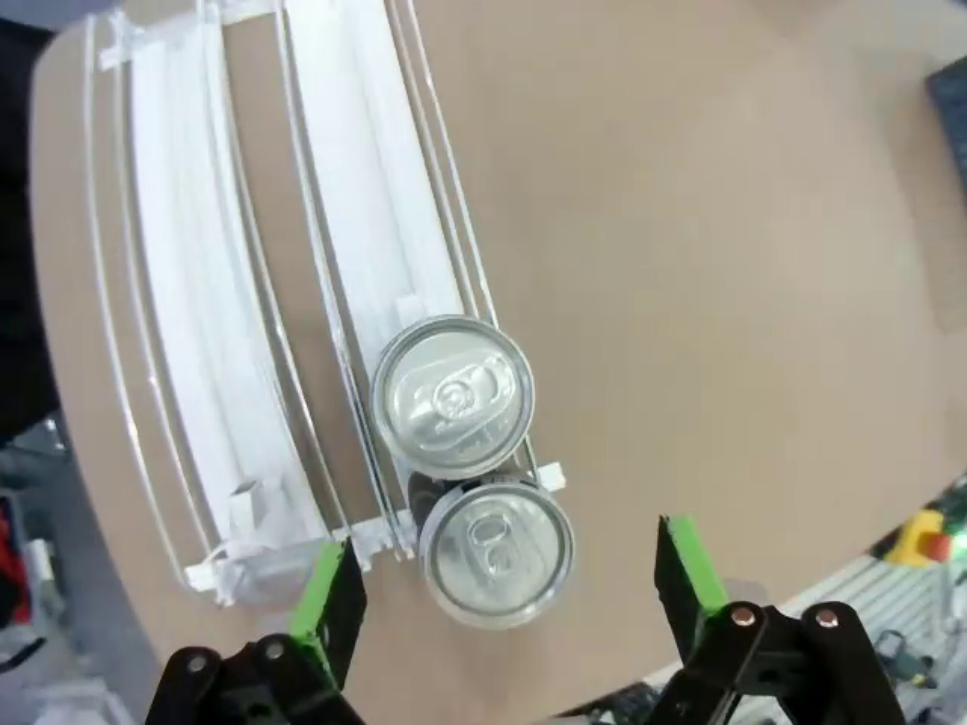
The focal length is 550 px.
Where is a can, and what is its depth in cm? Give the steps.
Location: (451, 381)
Edges: (453, 316), (453, 479)
Apparent size = 479 - 316 = 163 px
True size ≈ 5.5 cm
Distance from the camera = focal length * true size / apparent size = 550 * 5.5 / 163 = 18.6 cm
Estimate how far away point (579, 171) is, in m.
0.343
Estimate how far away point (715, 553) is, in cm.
36.6
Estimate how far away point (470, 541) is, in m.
0.184
